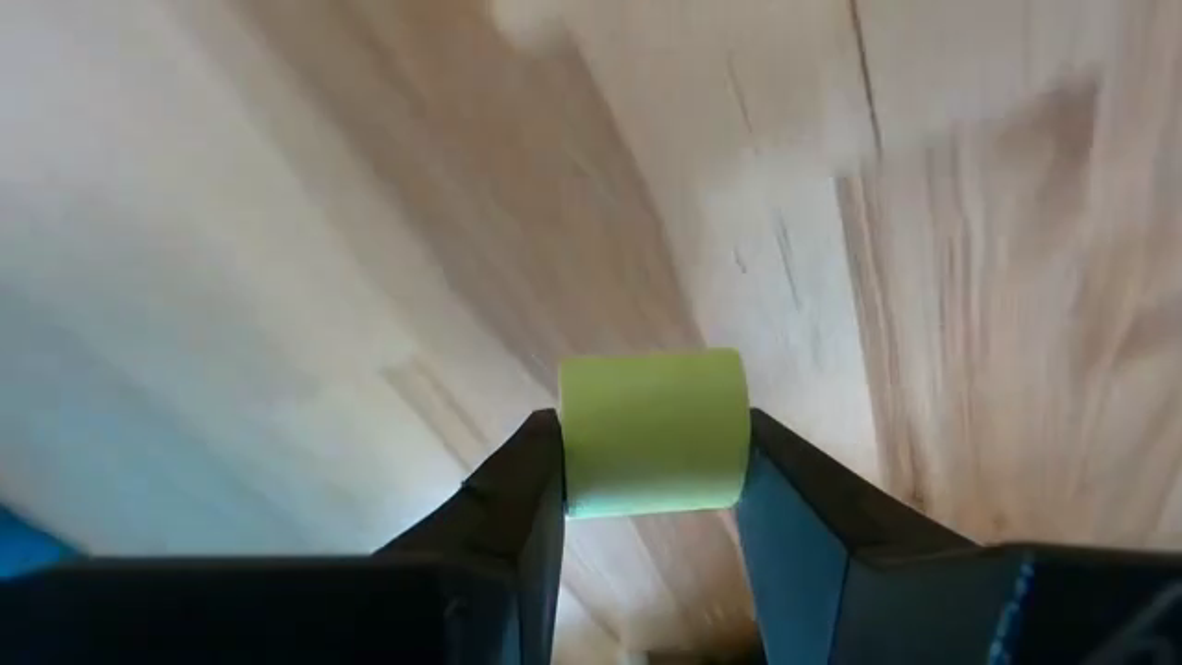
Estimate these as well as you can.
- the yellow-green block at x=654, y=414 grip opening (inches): 1.1
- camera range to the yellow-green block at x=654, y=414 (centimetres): 9.3
